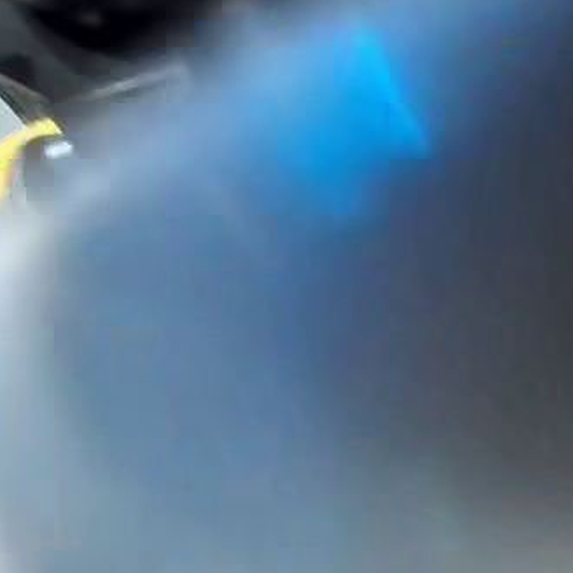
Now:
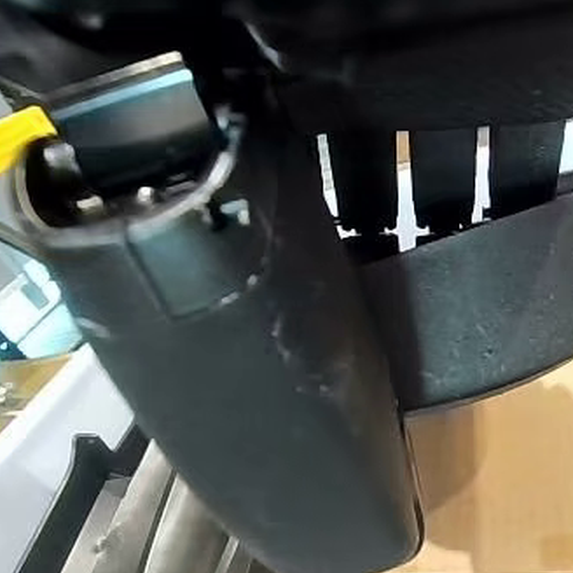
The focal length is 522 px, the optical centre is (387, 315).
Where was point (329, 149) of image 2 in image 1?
out of view
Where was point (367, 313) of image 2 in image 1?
moved
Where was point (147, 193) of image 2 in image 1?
moved
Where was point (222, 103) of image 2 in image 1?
moved
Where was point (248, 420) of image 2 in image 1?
moved
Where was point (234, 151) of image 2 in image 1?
moved
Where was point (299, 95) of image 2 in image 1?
moved
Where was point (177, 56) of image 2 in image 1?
moved
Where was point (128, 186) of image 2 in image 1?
moved
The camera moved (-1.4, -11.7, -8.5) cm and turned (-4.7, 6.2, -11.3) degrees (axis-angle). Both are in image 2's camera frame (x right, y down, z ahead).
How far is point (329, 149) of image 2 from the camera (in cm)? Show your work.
Same point in image 1: out of view, so can't triangulate
Estimated depth ≈ 8.7 cm
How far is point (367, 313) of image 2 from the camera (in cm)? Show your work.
Same point in image 1: it moved, so can't triangulate
Estimated depth ≈ 7.1 cm
